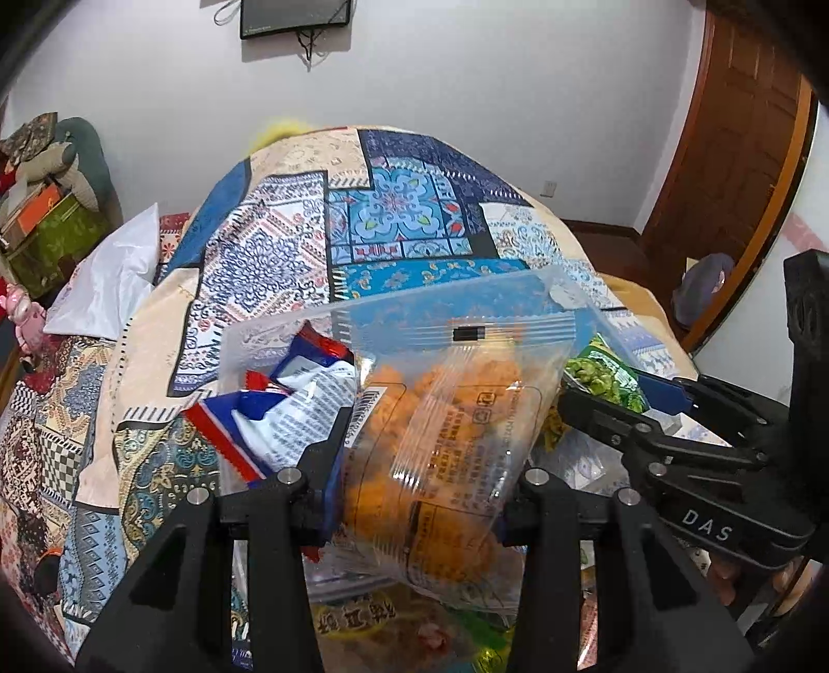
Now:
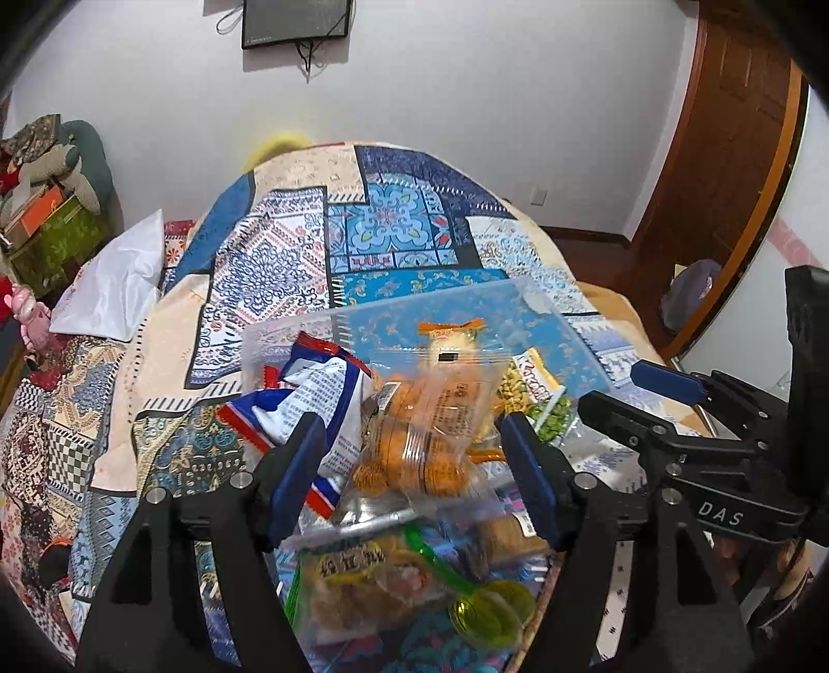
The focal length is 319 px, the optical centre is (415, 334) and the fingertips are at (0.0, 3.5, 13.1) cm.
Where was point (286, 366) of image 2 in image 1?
[278, 368]
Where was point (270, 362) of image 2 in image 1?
[258, 366]
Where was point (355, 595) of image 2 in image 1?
[362, 651]
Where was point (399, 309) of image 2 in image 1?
[409, 303]
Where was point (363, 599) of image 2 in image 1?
[373, 656]
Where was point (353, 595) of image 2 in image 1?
[360, 651]
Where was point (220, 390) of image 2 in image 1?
[205, 399]
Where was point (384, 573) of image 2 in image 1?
[396, 631]
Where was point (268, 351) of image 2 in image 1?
[257, 354]
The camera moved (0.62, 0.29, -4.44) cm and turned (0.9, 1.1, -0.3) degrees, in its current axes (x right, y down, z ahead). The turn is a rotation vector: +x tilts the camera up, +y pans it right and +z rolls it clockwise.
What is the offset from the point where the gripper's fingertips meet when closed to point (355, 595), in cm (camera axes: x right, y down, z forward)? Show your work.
In image 1: (362, 651)
Lens distortion: too large to triangulate
Estimated depth ≈ 12.7 cm
Right of the camera ≈ -3.3 cm
Down from the camera ≈ 14.1 cm
From the fingertips = (right, down, depth) − fingertips = (-3.3, 14.1, 12.7) − (0.0, 3.5, 13.1) = (-3.3, 10.6, -0.4) cm
Would closing now pinch that exact spot? no
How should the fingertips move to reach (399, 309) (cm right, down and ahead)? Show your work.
In image 1: (409, 303)
Lens distortion: small
With the camera's turn undone = (409, 303) rotated by (-0.9, -1.1, 0.3) degrees = (403, 308)
Shift in x = 403 − 399 = 4 px, too small to triangulate
Estimated depth ≈ 25.1 cm
Right of the camera = (x − centre x) × depth ÷ focal length = (399 − 415) × 25.1 ÷ 319 = -1.3 cm
Down from the camera = (y − centre y) × depth ÷ focal length = (309 − 334) × 25.1 ÷ 319 = -2.0 cm
From the fingertips = (right, down, depth) − fingertips = (-1.3, -2.0, 25.1) − (0.0, 3.5, 13.1) = (-1.3, -5.5, 12.0) cm
Would closing now pinch that exact spot? no
